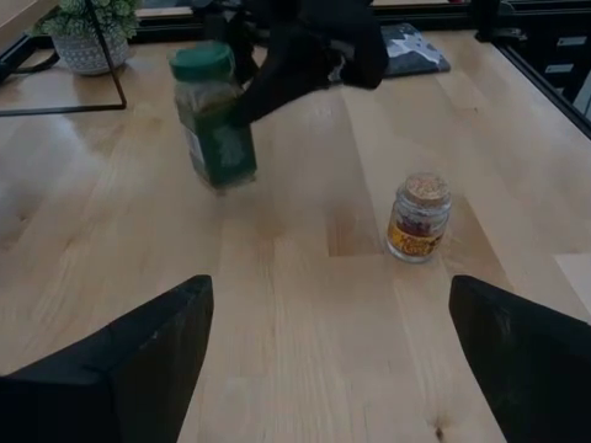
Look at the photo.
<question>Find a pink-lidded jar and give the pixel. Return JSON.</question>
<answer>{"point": null}</answer>
<question>Where in the image do you see the small cork-topped spice jar, and how far from the camera (in inches)? Return JSON.</question>
<answer>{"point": [420, 218], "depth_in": 10.8}</answer>
